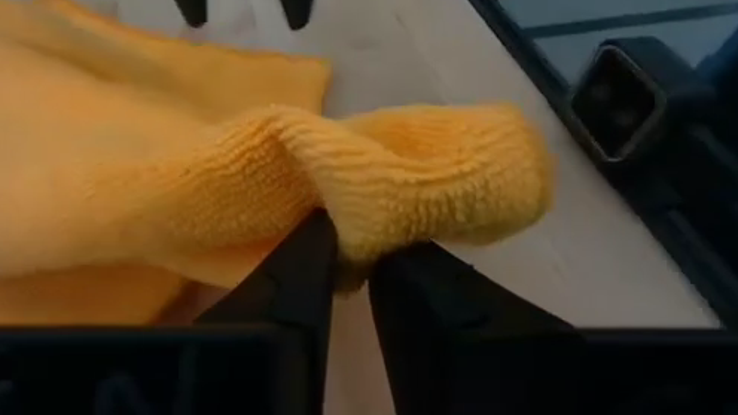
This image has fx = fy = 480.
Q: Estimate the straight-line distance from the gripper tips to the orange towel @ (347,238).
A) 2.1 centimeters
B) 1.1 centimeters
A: A
